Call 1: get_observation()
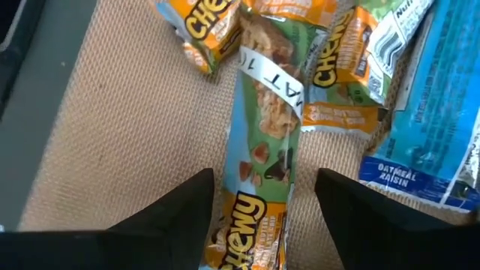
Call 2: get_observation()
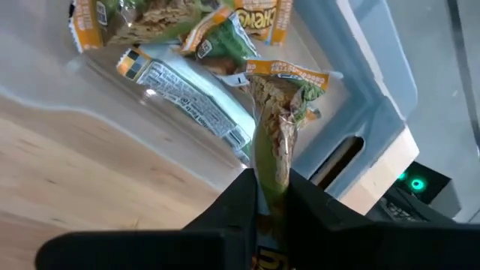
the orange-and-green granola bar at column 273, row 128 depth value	3.5 inches
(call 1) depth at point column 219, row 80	4.3 inches
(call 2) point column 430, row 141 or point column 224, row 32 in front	point column 224, row 32
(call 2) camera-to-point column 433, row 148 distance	75.3 inches
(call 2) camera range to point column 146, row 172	7.5 inches
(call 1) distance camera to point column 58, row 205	4.1 inches
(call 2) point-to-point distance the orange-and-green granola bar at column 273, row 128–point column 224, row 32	3.0 inches
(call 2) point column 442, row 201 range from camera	54.9 inches
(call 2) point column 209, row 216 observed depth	2.5 inches
